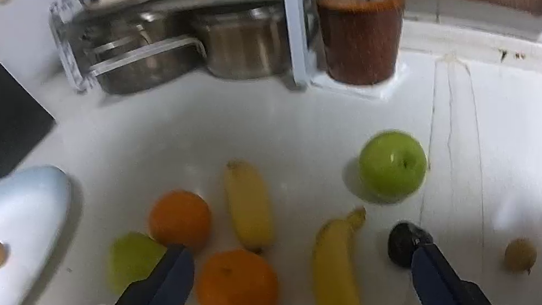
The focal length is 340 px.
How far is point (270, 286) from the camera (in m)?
0.177
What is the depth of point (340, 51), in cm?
36.5
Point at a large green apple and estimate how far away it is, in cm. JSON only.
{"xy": [392, 163], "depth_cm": 22.4}
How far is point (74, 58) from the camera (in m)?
0.434
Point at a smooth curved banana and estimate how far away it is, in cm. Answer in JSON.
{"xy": [335, 287], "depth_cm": 17.4}
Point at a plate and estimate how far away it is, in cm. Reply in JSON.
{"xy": [23, 210], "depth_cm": 26.2}
